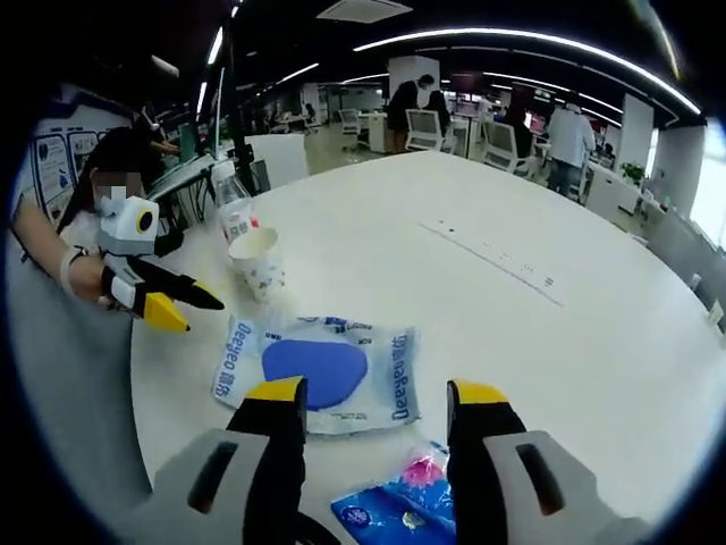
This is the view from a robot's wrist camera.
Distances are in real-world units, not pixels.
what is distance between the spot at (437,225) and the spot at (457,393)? 15.3 inches
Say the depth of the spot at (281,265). 11.5 inches
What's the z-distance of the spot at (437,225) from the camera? 17.3 inches
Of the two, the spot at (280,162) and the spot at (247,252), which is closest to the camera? the spot at (247,252)
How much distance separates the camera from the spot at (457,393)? 3.6 inches
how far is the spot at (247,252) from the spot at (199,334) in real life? 5.3 inches
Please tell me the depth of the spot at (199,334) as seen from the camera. 10.1 inches
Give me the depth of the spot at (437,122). 86.1 inches
